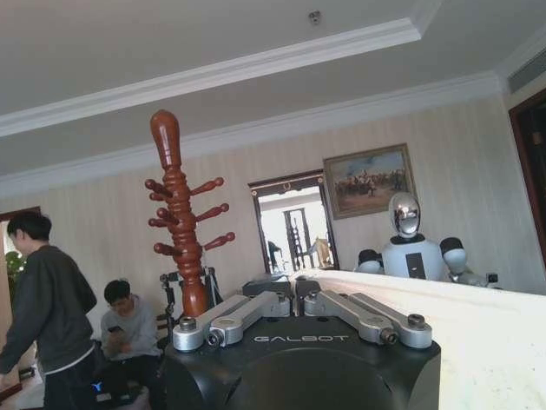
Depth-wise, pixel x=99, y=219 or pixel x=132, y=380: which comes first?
Pixel x=132, y=380

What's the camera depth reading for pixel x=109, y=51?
6.9 ft

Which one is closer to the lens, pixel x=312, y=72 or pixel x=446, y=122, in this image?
Pixel x=312, y=72

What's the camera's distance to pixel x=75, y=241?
12.0 ft

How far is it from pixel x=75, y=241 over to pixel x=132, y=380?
6.0 ft

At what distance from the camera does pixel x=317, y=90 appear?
9.8 ft

